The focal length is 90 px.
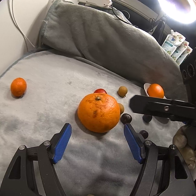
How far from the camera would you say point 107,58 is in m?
0.30

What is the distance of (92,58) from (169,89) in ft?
1.32

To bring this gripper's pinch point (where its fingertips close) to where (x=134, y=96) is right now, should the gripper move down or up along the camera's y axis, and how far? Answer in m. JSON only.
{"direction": "up", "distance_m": 0.039}

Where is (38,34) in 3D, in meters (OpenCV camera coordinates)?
(-0.202, -0.217, 0.212)

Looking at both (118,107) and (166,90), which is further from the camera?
(166,90)

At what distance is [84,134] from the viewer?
0.14m

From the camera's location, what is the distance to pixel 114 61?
0.31m

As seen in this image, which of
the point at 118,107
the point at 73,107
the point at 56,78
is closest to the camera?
the point at 118,107

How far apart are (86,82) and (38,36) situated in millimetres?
247

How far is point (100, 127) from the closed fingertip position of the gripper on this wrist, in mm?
8

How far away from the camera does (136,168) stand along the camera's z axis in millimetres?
126

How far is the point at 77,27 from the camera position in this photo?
0.23m

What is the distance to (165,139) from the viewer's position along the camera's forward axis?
0.690ft

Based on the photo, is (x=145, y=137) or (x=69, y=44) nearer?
(x=145, y=137)

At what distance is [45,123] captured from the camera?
12.5 centimetres

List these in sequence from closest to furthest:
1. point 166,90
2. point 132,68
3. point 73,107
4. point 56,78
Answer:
point 73,107, point 56,78, point 132,68, point 166,90

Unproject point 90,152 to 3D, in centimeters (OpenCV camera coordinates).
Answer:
(-1.2, 8.3, 12.5)

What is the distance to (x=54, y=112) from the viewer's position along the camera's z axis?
0.15m

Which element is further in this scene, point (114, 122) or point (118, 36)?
point (118, 36)

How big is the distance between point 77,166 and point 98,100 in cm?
10.6

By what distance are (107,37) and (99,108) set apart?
9.13 inches

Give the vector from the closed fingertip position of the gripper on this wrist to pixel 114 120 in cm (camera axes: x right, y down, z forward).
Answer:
(2.6, -0.3, 1.0)

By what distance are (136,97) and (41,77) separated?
200mm

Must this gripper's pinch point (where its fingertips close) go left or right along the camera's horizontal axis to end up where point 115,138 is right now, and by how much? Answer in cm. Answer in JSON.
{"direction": "right", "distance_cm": 3.3}

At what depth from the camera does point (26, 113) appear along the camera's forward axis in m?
0.12

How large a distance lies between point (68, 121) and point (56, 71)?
14.1 cm

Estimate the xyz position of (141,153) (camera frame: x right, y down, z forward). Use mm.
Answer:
(37, 47, 62)
